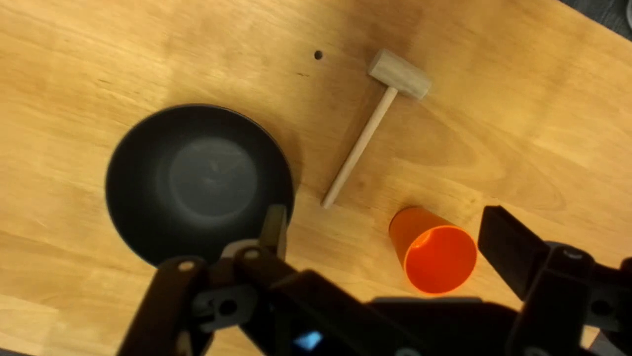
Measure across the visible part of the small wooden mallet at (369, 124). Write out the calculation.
Physical size ≈ 17.7 cm
Endpoints: (321, 203), (408, 62)
Size in the image = sqrt((408 - 321)^2 + (203 - 62)^2) = 166 px
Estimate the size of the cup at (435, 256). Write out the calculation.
Physical size ≈ 9.5 cm
Endpoints: (389, 232), (469, 275)
Size in the image = sqrt((469 - 389)^2 + (275 - 232)^2) = 91 px
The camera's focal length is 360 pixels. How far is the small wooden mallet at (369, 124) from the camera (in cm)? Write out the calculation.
Distance = focal length * physical size / size in the image = 360 * 17.7 / 166 = 38.4 cm
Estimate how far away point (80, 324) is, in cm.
43.3
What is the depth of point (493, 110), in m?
0.414
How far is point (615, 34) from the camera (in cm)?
40.6
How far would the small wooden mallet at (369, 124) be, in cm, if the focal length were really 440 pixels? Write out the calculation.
Distance = focal length * physical size / size in the image = 440 * 17.7 / 166 = 46.9 cm
